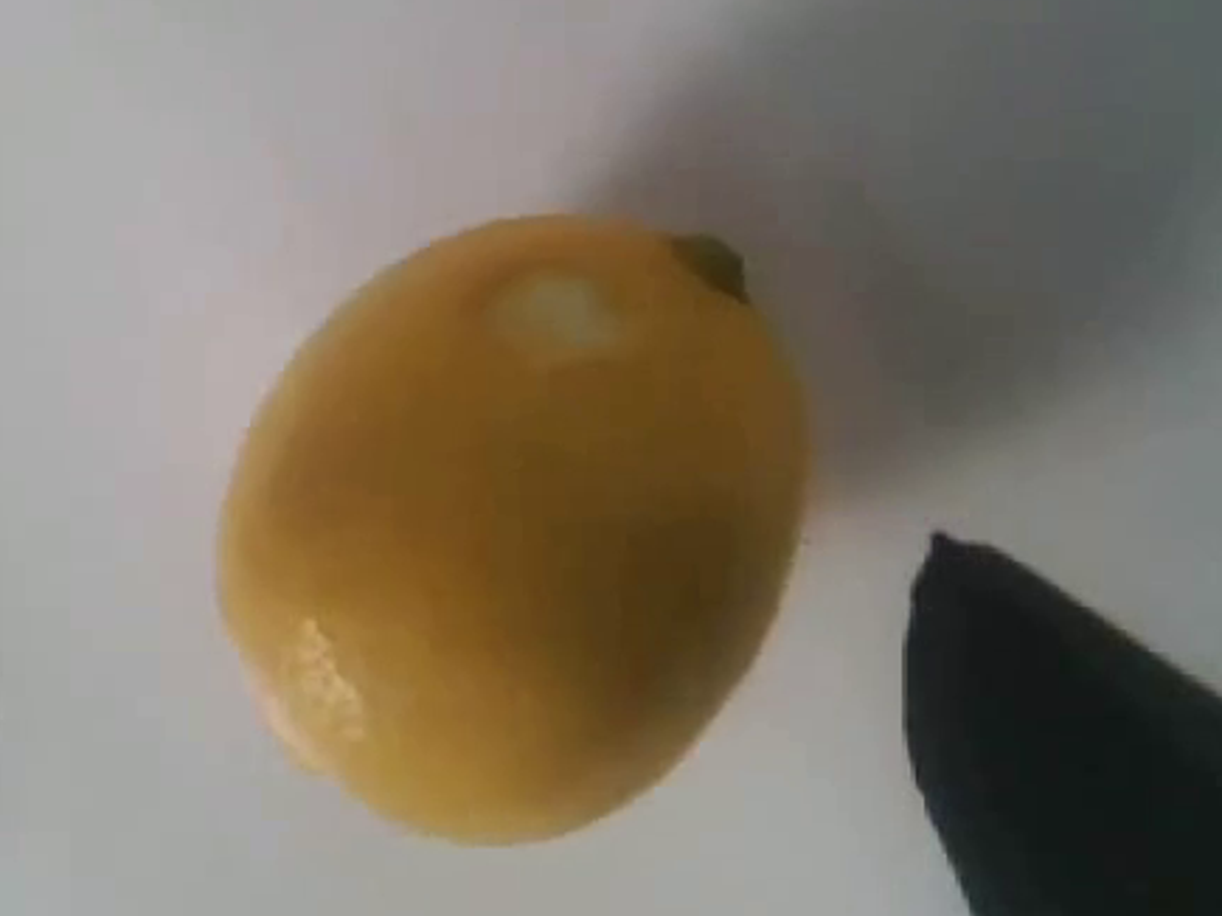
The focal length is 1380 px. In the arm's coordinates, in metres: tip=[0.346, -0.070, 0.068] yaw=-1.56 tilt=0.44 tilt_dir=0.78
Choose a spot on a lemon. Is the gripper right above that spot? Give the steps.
Lemon: pixel (515, 507)
Spot straight below the gripper: (449, 638)
Error right in the image ≈ 0.006 m
Error up in the image ≈ 0.012 m
Image right, in the arm's axes = (cos(yaw), sin(yaw)) = (cos(-1.56), sin(-1.56)) = (0.011, -1.000)
Image up, in the arm's axes = (-sin(yaw), cos(yaw)) = (1.000, 0.011)
Move = error right × image right + error up × image up = 0.006 × (0.011, -1.000) + 0.012 × (1.000, 0.011) = (0.012, -0.006) m
Target = tip + move = (0.346, -0.070) + (0.012, -0.006) = (0.358, -0.076) m
Distance to move = √(0.012² + (-0.006)²) = 0.013 m
Lined up (within 0.02 m)? 0.013 < 0.02, so yes
